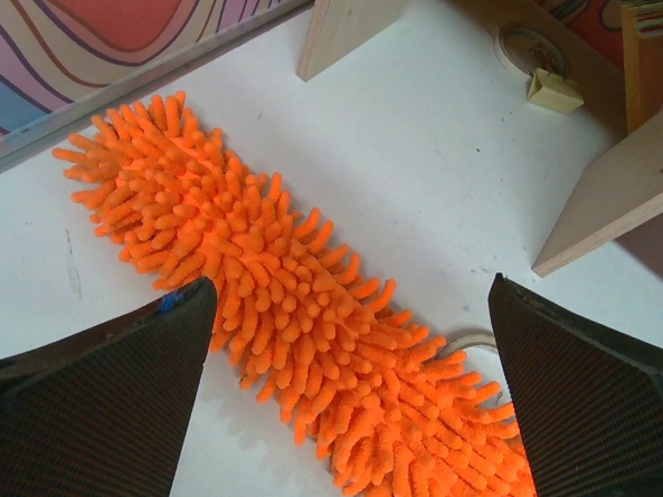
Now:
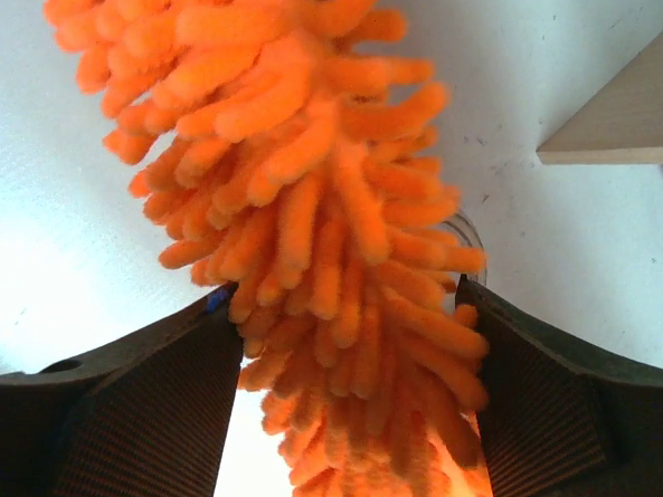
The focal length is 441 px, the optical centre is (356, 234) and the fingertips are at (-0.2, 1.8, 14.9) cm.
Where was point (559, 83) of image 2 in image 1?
[526, 218]
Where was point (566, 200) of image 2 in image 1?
[575, 301]
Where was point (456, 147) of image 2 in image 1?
[468, 277]
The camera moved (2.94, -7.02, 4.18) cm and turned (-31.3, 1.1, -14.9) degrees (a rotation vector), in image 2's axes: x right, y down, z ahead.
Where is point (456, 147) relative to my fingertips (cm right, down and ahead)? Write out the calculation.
In image 1: (468, 277)
Lens distortion: small
With the camera's turn undone = (468, 277) rotated by (31.3, -1.1, 14.9) degrees = (485, 56)
Parallax in y = 56 - 147 = -91 px
Pixels from centre = 56 - 234 = -178 px
Depth = (focal length * move down - pixels from centre * move ahead) / parallax = (441 * (-7.02) - (-178) * 4.18) / (-91) = (-3095.82 - (-744.04)) / (-91) = -2351.78 / (-91) = 25.8 cm
Right of the camera = (x - centre x) * depth / focal length = (456 - 356) * 25.8 / 441 = 5.9 cm
Down from the camera = (y - centre y) * depth / focal length = (147 - 234) * 25.8 / 441 = -5.1 cm
From the fingertips = (right, down, depth) - fingertips = (5.9, -5.1, 25.8) - (-0.2, 1.8, 14.9) = (6.1, -6.9, 10.9) cm
Between the fingers? no
